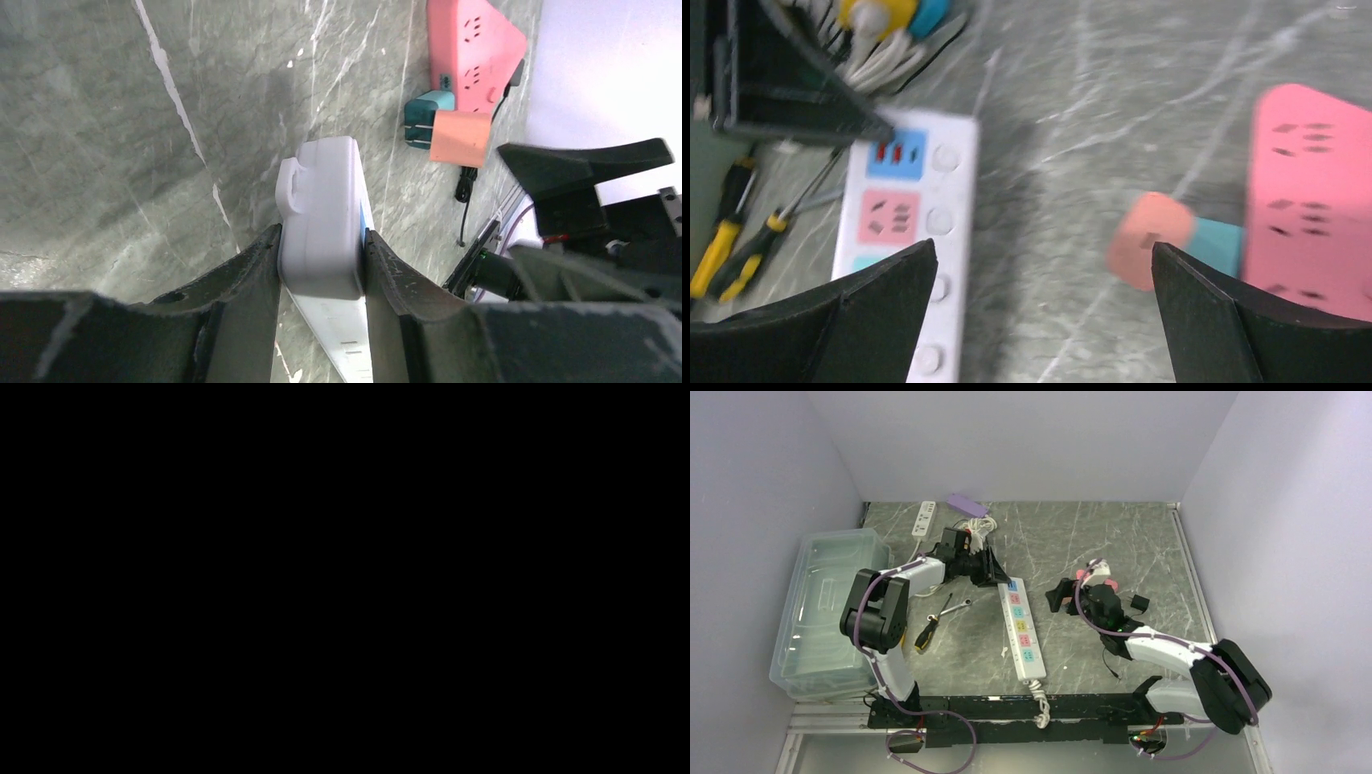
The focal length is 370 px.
**Question:** Sideways, where's the pink triangular socket seen at (1323, 197) compared to the fingertips (centimetres)?
**Answer:** Right by 13.0 cm

**Question:** tcp to the pink triangular socket seen at (1323, 197) along the approach axis, how far
(Unit: centimetres)
**Answer:** Approximately 3.2 cm

